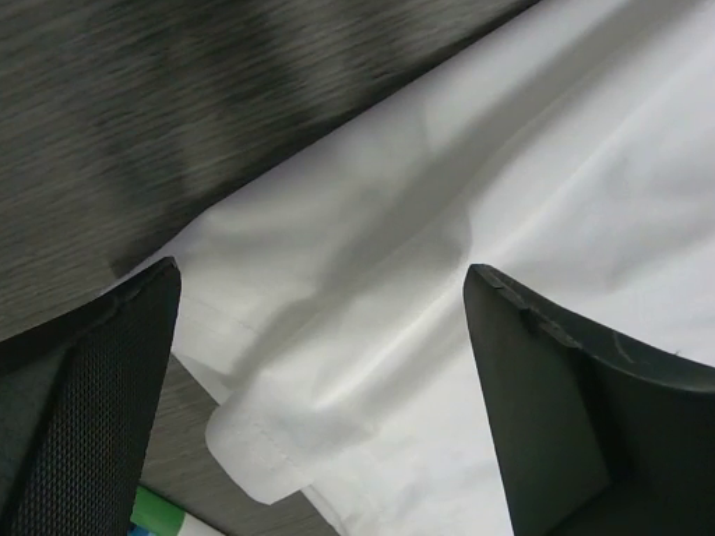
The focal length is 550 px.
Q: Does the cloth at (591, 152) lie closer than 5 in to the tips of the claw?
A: yep
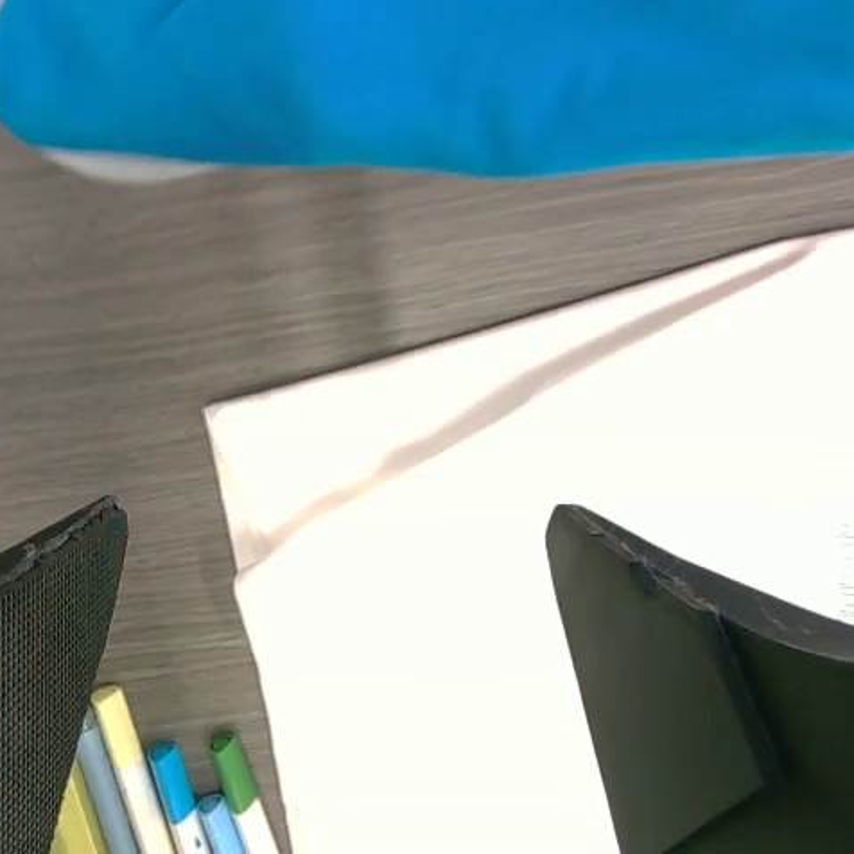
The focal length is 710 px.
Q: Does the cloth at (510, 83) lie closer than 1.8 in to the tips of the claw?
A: nope
